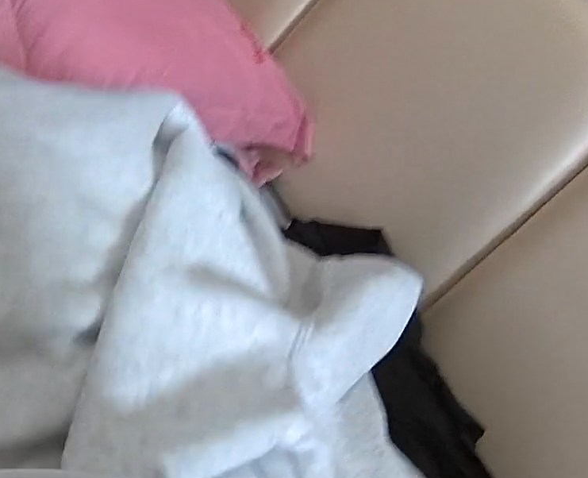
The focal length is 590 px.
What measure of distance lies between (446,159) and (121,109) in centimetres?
56.0

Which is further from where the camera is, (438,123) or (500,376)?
(438,123)

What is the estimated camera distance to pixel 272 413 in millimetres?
220

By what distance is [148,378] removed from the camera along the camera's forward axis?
195 millimetres

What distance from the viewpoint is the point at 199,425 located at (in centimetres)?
19.4

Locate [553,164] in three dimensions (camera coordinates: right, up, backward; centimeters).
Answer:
(31.9, 10.2, -67.6)

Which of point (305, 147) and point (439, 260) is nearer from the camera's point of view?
point (439, 260)

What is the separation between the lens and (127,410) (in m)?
0.18

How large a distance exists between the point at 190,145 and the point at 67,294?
122mm

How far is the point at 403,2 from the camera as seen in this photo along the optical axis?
81.4 cm

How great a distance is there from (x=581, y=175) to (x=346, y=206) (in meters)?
0.33

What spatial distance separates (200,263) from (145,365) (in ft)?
0.19

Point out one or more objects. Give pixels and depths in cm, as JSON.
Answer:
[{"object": "pink pillow", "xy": [98, 9], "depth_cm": 62.9}, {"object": "beige padded headboard", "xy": [534, 184], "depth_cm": 68.7}]

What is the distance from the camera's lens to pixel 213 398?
0.21 meters

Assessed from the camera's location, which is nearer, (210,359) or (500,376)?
(210,359)

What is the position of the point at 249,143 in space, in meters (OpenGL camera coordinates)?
(-0.057, 0.132, -0.810)

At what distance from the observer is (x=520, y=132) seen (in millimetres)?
705

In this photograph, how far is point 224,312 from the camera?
0.23m
